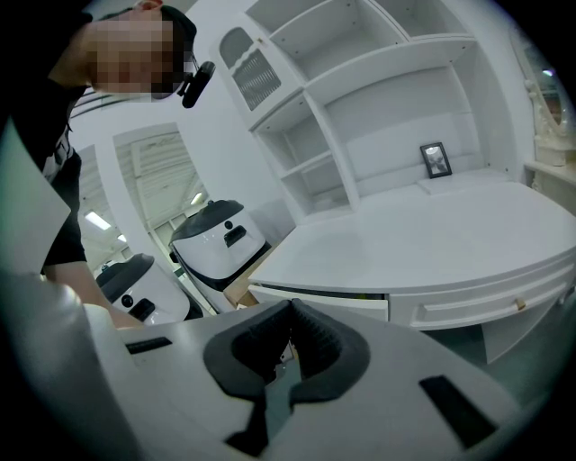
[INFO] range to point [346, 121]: 54 cm
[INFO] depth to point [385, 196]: 53 cm
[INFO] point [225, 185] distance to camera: 125 cm
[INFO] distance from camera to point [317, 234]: 51 cm
